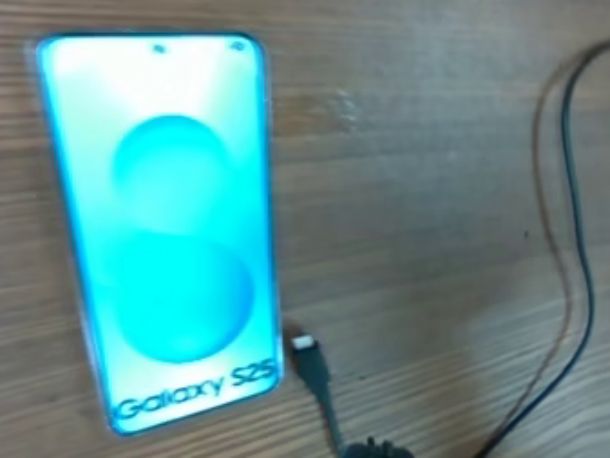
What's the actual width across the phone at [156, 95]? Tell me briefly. Close to 0.068 meters.
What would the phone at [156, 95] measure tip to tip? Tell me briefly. 0.140 meters.
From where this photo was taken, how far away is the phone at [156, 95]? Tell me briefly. 0.188 meters or so.
